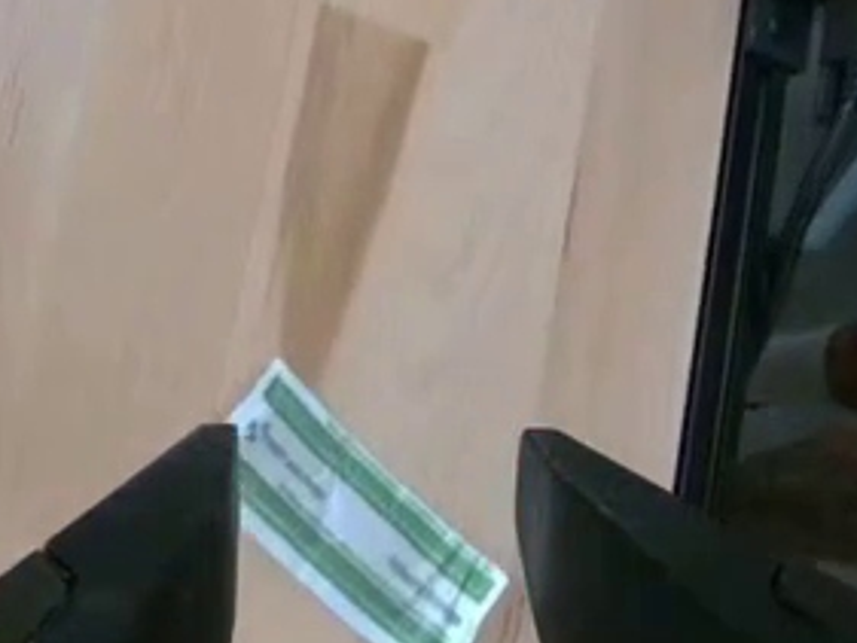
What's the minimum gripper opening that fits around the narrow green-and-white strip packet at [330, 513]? 0.034 meters
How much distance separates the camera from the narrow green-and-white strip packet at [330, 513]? 0.238 meters
